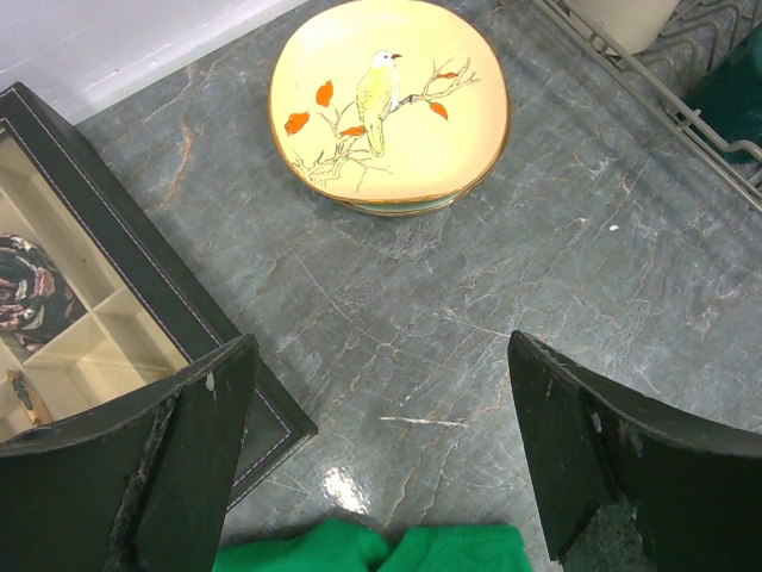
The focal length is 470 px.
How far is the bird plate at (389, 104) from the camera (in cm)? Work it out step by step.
Actual size: about 19.8 cm
Edges: (271, 94), (509, 110)
Apparent size = sqrt((509 - 271)^2 + (110 - 94)^2) = 239 px
Depth = focal length * actual size / apparent size = 470 * 19.8 / 239 = 38.9 cm
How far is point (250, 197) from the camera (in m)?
0.405
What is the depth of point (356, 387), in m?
0.368
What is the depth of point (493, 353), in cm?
37.5
